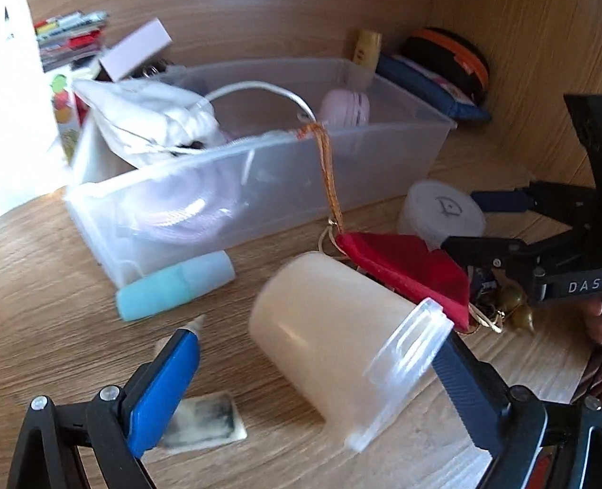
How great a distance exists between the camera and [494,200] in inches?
7.98

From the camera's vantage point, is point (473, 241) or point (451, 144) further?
point (451, 144)

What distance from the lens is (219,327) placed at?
0.150 metres

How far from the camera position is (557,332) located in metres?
0.160

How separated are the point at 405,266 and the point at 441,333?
6.0 cm

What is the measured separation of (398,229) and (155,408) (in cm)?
19.3

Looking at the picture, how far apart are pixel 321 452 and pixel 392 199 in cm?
19.6

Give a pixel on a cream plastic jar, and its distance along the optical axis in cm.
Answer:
[330, 338], 9.3 cm

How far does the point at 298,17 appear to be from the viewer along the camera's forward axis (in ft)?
1.046

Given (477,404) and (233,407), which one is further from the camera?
(233,407)

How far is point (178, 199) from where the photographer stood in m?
0.132

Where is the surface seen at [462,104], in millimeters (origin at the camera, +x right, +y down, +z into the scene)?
(211, -187, 312)

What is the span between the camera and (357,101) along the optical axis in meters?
0.234

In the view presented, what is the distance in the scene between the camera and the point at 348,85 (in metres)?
0.283

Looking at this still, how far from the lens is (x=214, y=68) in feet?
0.729

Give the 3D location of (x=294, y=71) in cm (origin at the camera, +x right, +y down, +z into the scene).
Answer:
(-0.9, -17.7, 26.2)

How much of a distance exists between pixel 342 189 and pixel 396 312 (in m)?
0.118

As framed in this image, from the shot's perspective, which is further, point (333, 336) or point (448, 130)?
point (448, 130)

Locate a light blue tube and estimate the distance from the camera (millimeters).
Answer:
[174,285], 148 millimeters
